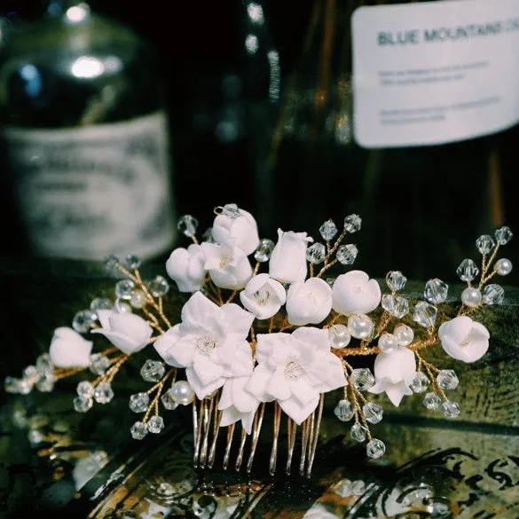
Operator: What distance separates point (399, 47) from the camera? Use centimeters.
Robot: Close to 45 centimeters.
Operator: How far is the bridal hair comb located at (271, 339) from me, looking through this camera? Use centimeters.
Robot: Looks like 33 centimeters.
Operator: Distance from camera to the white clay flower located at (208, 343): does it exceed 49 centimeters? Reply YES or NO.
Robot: NO
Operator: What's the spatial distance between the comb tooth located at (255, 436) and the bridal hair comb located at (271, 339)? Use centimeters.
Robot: Around 4 centimeters, point to point.
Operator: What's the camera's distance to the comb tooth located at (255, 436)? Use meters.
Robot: 0.35 meters, roughly.
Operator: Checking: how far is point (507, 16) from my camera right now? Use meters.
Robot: 0.45 meters from the camera.
